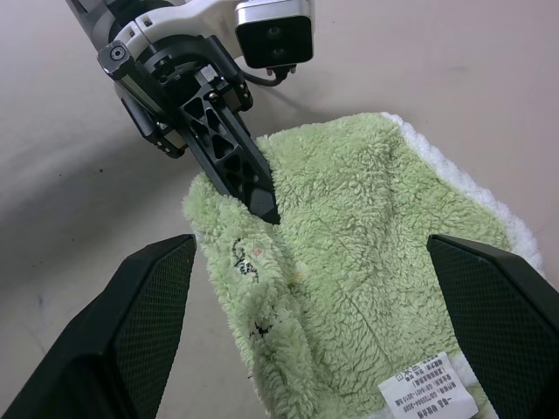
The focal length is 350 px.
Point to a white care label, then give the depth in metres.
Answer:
(432, 389), 0.116 metres

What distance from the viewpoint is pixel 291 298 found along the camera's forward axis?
13.3cm

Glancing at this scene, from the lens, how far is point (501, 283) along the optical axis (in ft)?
0.228

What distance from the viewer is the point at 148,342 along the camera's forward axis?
0.068 meters

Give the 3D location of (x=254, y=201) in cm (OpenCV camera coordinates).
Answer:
(-1.0, -0.4, 15.8)

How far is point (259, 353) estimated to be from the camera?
120mm

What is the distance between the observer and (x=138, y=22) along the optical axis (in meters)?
0.165

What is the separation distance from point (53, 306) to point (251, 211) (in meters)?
0.133

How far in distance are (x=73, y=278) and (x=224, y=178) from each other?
4.63 inches

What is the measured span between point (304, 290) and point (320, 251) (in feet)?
0.057

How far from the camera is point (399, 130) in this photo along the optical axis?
167 millimetres

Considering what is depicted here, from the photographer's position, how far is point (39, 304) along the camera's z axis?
0.195m

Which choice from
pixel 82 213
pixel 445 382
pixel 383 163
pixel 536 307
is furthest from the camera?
pixel 82 213

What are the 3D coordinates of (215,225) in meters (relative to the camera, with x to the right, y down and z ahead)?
(-0.027, 0.007, 0.155)

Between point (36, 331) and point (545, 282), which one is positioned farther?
point (36, 331)

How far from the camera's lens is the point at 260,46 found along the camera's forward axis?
19.0cm

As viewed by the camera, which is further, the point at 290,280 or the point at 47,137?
the point at 47,137

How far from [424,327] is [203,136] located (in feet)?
0.420
